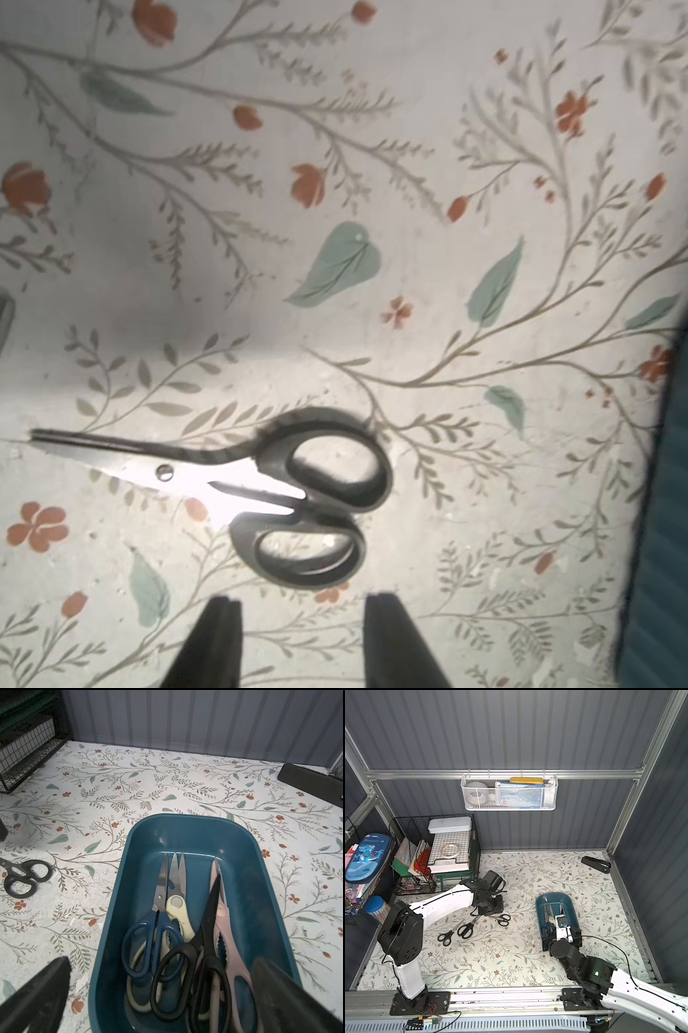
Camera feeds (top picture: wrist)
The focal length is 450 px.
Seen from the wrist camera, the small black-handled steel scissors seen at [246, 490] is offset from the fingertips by 1.7 centimetres left.
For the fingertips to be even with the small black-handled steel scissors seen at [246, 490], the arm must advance 5.4 centimetres.
